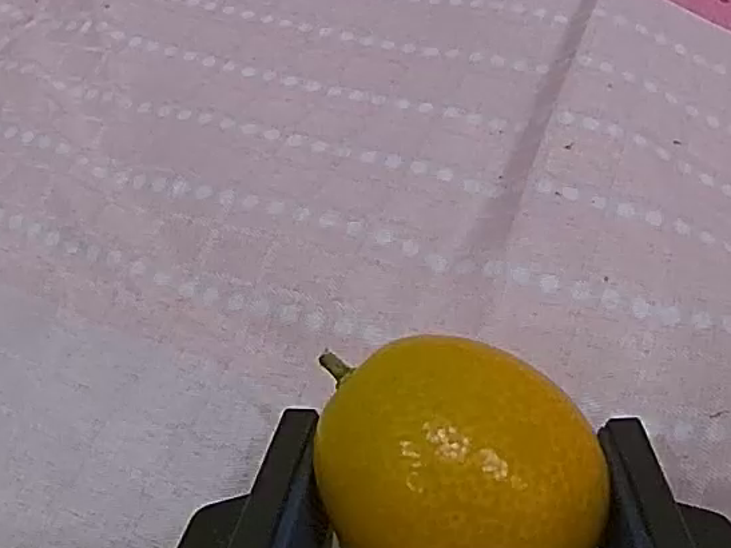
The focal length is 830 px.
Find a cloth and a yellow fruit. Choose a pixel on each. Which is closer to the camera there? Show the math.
Cloth: pixel (66, 98), depth ≈ 17.5 cm
Yellow fruit: pixel (460, 477), depth ≈ 9.4 cm
Comparison: 9.4 < 17.5
Closer to the camera: yellow fruit
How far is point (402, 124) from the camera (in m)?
0.170
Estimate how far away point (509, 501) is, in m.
0.094
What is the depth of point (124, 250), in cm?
14.8
